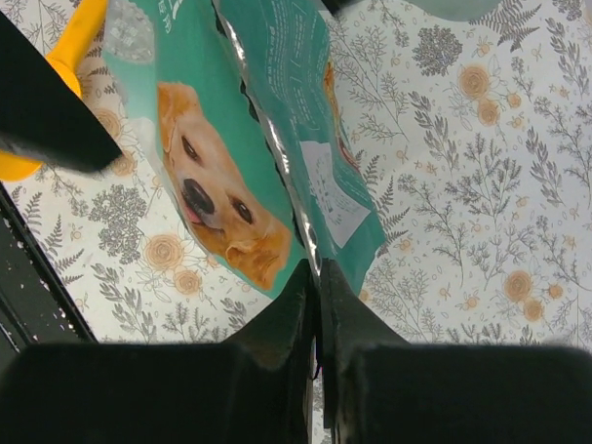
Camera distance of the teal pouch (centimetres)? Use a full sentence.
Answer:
In camera coordinates, the teal pouch has a depth of 15.9 centimeters.
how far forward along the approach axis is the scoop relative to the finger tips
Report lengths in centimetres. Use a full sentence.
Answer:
Along the gripper's pointing direction, the scoop lies ahead of the fingertips by 19.9 centimeters.
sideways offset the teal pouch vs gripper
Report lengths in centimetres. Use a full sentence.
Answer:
For the fingers to line up with the teal pouch, the hand should shift 2.5 centimeters to the left.
